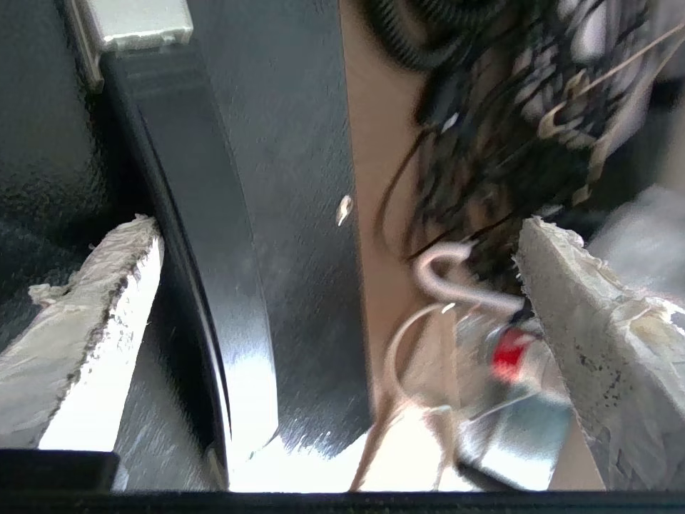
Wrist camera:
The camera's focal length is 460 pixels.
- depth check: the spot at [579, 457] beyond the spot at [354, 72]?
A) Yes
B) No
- A
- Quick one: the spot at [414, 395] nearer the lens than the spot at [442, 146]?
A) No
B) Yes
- A
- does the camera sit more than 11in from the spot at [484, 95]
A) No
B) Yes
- B
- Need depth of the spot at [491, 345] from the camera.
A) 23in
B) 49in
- A
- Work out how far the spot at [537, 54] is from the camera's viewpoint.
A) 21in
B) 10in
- A
